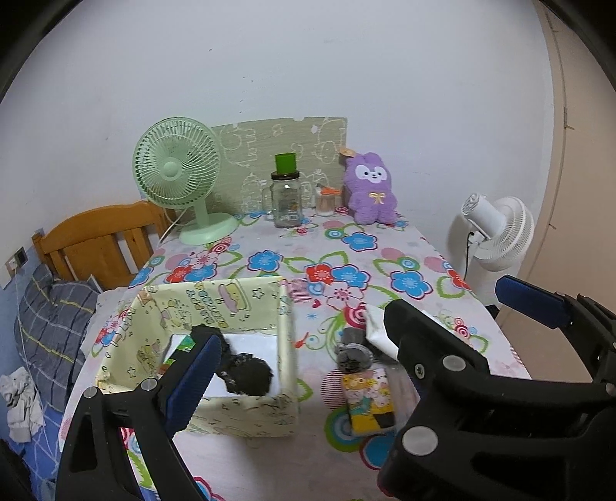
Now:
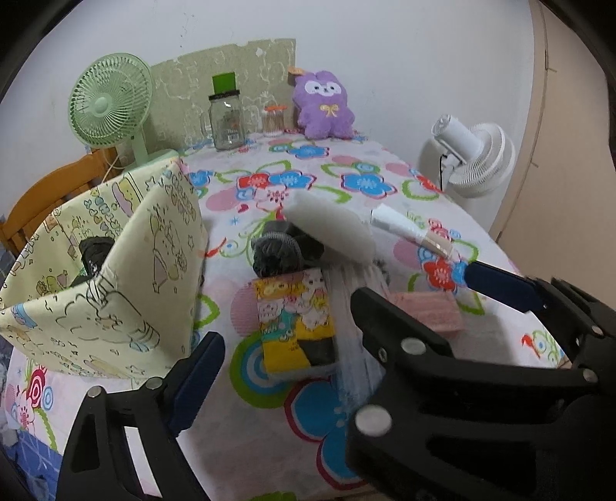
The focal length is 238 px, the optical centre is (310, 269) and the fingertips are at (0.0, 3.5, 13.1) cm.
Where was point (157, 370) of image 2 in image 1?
[279, 433]
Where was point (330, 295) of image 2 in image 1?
[390, 386]
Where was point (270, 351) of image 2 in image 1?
[356, 420]
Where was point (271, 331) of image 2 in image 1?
[356, 408]
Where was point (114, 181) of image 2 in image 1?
[222, 282]
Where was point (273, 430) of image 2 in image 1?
[352, 464]
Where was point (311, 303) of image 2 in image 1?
[379, 391]
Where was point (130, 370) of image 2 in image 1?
[257, 433]
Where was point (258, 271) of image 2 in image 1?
[342, 367]
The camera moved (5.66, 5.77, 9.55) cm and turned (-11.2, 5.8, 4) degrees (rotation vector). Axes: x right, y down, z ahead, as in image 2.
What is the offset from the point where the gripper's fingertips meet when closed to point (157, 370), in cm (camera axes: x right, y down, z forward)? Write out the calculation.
Same point in image 1: (279, 433)
Lens distortion: too large to triangulate
Depth ≈ 11.5 cm
Right of the camera ≈ -9.5 cm
Down from the camera ≈ 6.3 cm
From the fingertips = (right, down, depth) - fingertips = (-9.5, 6.3, 11.5) - (0.0, 3.5, 13.1) = (-9.5, 2.8, -1.6) cm
Is that point where the fingertips would close? no
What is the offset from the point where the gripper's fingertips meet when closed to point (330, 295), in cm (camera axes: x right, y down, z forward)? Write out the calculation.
Same point in image 1: (390, 386)
Lens distortion: too large to triangulate
Depth ≈ 15.3 cm
Right of the camera = (x - centre x) * depth / focal length = (330 - 310) * 15.3 / 238 = 1.3 cm
Down from the camera = (y - centre y) * depth / focal length = (295 - 269) * 15.3 / 238 = 1.7 cm
From the fingertips = (right, down, depth) - fingertips = (1.3, 1.7, 15.3) - (0.0, 3.5, 13.1) = (1.3, -1.8, 2.2) cm
Is that point where the fingertips would close? no
